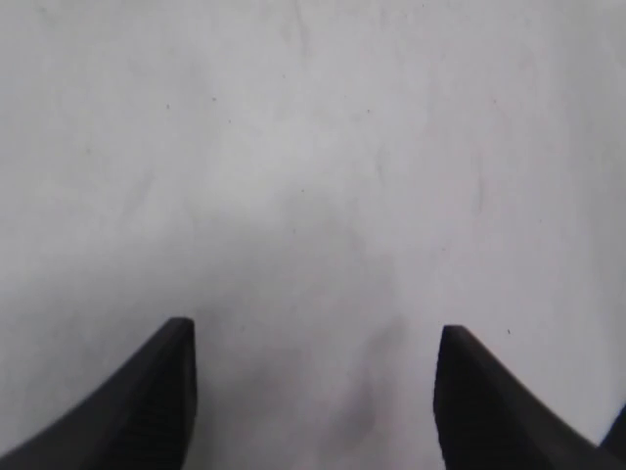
Q: the spot at pixel 256,50 further from lens than the spot at pixel 35,390
A: yes
Q: the spot at pixel 369,227 further from lens than the spot at pixel 22,118
A: yes
Q: What is the distance between the camera and the spot at pixel 306,361?
A: Its depth is about 0.138 meters.
Q: Please estimate how far the spot at pixel 35,390 lies from the spot at pixel 306,361.
A: That's roughly 0.067 meters.
Q: What's the depth to the spot at pixel 290,417?
A: It's 0.133 meters away.
